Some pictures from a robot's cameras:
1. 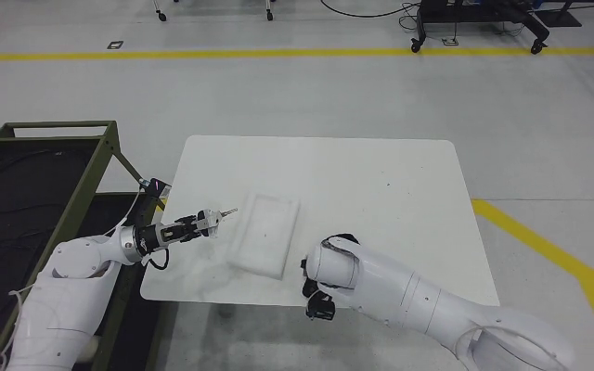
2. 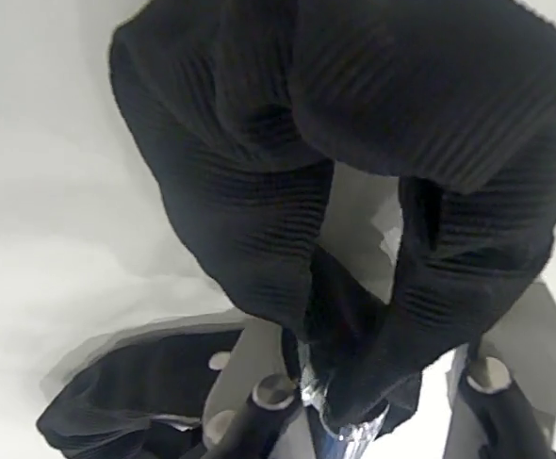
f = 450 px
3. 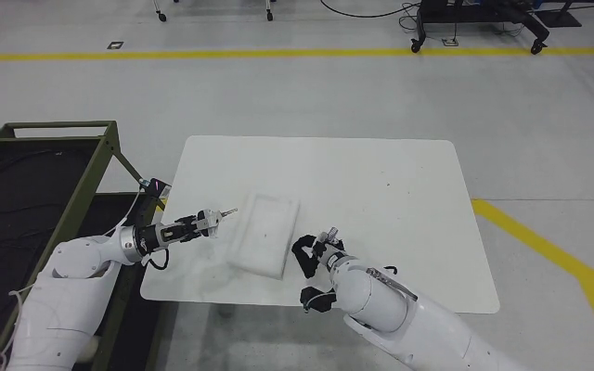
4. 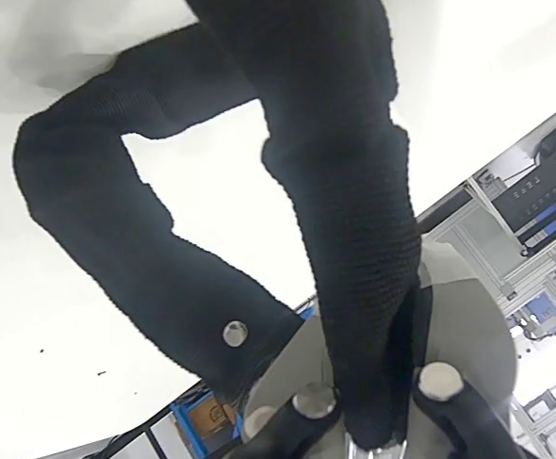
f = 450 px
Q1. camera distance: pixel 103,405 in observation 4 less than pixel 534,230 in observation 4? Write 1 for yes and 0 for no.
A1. 1

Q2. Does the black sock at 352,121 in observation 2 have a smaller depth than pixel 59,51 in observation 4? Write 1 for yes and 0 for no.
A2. 1

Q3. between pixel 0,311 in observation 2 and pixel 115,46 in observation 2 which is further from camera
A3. pixel 0,311 in observation 2

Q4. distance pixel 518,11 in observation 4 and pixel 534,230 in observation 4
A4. about 254.2 cm

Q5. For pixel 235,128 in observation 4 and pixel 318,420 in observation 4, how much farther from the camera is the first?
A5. about 18.4 cm

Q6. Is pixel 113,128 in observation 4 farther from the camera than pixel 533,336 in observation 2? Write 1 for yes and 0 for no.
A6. 1

